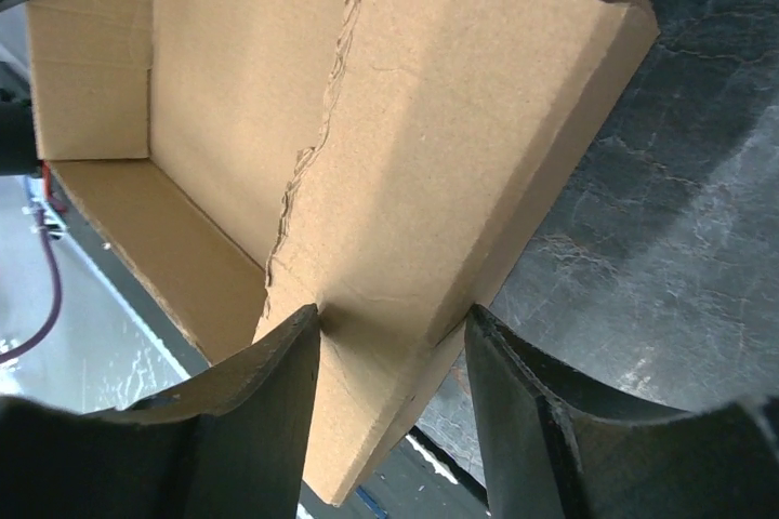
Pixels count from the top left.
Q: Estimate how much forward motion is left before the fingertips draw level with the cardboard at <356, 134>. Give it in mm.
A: The cardboard at <356, 134>: 29 mm.
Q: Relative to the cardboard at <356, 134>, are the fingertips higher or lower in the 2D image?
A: In the 2D image, the fingertips appear lower than the cardboard at <356, 134>.
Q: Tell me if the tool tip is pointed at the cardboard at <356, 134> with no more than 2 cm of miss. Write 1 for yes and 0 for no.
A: 0
